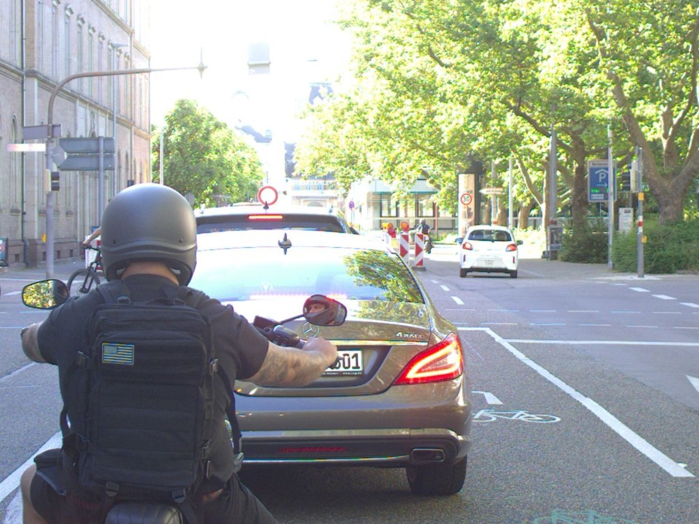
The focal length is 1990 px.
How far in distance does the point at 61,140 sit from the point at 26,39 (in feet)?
19.6

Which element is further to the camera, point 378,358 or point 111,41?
point 111,41

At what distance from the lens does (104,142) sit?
212ft

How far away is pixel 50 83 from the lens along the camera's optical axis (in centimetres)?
6062

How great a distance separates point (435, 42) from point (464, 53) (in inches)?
169

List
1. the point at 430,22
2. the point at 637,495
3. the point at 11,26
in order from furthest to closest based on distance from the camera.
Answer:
1. the point at 430,22
2. the point at 11,26
3. the point at 637,495

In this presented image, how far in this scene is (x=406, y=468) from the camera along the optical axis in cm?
979

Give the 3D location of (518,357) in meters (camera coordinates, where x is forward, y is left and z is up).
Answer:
(21.62, -1.84, -1.03)

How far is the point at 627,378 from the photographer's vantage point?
19261mm

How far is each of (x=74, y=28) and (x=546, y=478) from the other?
56493 millimetres

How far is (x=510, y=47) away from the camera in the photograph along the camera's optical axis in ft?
232

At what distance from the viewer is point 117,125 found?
77.6 metres

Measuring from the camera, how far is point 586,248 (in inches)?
2810

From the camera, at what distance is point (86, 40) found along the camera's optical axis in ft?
228

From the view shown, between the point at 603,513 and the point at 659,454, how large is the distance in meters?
2.77

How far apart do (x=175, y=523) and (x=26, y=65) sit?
175 ft

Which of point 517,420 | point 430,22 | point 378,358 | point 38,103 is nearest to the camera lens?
point 378,358

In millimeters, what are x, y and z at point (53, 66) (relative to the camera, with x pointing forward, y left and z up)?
(60685, 9050, 5940)

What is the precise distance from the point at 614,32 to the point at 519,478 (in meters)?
44.5

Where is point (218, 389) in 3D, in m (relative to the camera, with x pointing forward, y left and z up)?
(4.97, 0.33, -0.32)

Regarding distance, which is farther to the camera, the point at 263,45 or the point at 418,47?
the point at 418,47

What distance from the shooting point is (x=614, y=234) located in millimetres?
71604
